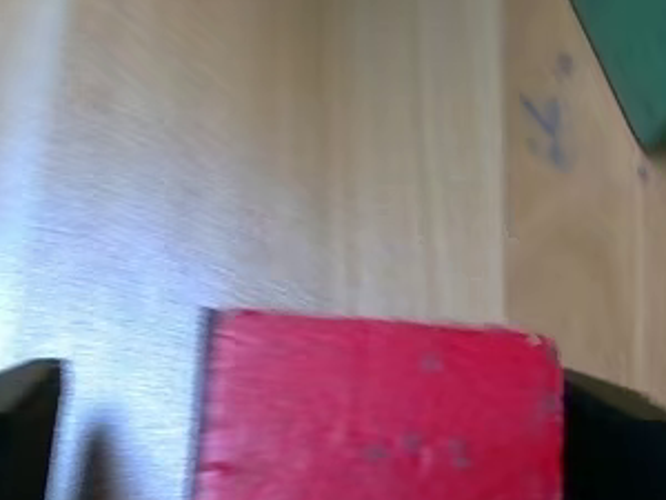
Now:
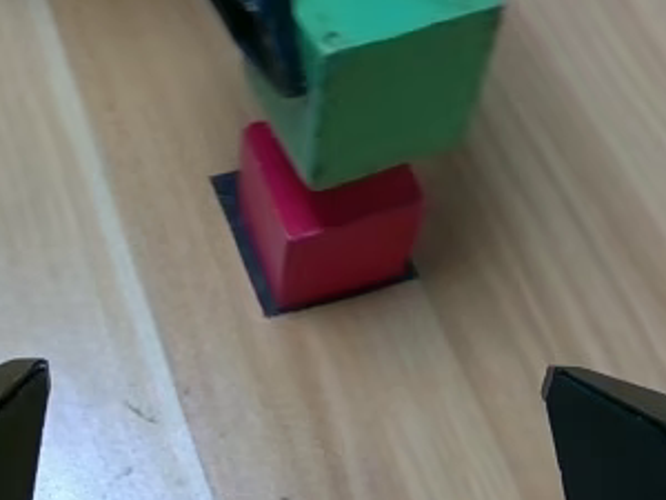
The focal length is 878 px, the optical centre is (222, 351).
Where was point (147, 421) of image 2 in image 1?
out of view
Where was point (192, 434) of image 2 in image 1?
out of view
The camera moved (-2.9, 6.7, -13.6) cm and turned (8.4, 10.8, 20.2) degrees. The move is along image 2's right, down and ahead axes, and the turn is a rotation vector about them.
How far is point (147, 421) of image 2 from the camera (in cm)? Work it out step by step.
Same point in image 1: out of view, so can't triangulate
Depth: about 24.4 cm
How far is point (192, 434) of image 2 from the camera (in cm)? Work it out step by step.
Same point in image 1: out of view, so can't triangulate
Depth: about 24.2 cm
